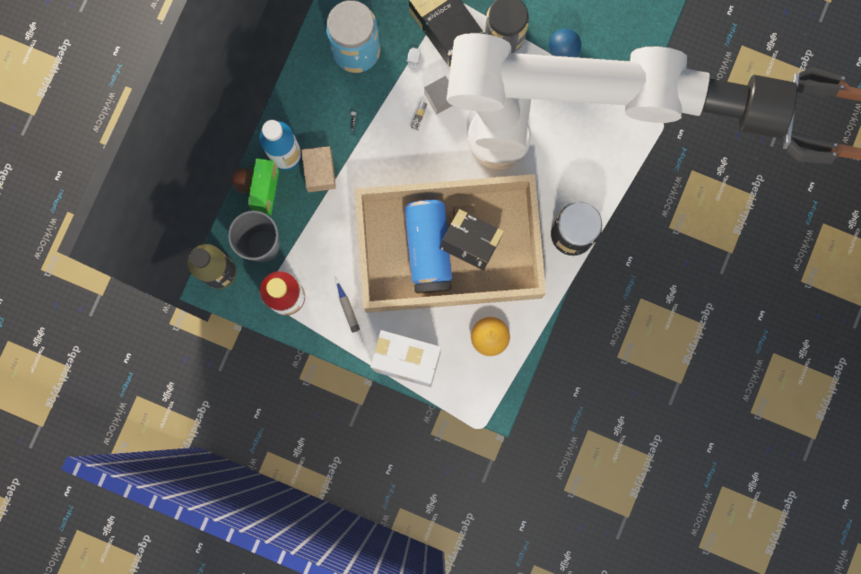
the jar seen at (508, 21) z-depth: 6.4 feet
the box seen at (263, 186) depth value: 6.4 feet
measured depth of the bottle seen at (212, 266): 6.1 feet
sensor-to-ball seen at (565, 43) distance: 6.5 feet
